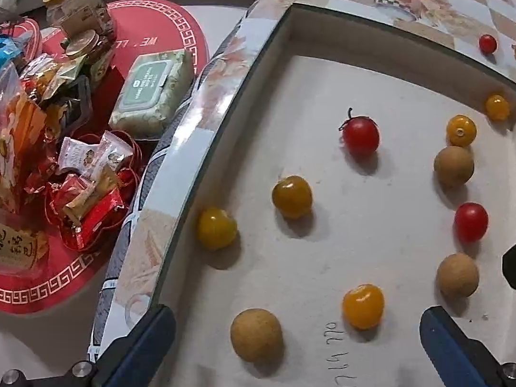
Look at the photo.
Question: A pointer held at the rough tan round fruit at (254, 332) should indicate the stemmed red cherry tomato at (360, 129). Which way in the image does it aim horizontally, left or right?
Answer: Right.

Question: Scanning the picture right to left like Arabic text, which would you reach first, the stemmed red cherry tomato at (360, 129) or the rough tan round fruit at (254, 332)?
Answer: The stemmed red cherry tomato.

